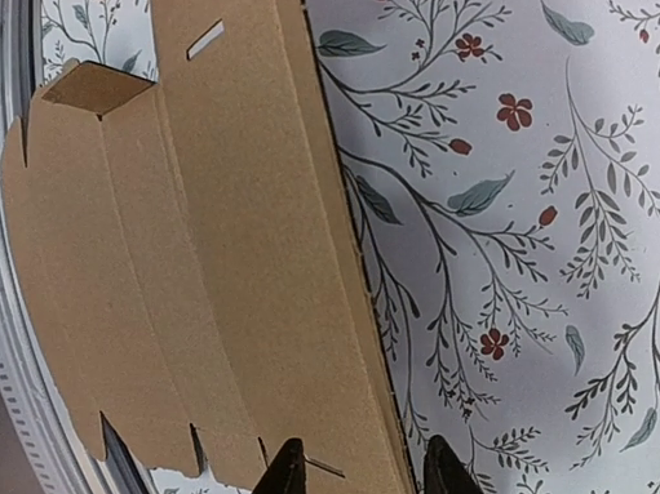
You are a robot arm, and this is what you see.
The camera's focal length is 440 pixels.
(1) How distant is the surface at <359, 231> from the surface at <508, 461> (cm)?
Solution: Looks like 13.8 cm.
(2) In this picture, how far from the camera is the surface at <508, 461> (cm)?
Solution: I'd estimate 19.2 cm.
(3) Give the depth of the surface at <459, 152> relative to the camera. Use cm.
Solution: 18.4 cm.
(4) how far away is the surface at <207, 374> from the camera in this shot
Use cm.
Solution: I'd estimate 20.7 cm.
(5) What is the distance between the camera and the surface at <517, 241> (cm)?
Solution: It's about 18.0 cm away.
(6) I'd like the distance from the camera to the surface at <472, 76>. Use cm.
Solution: 17.7 cm, roughly.
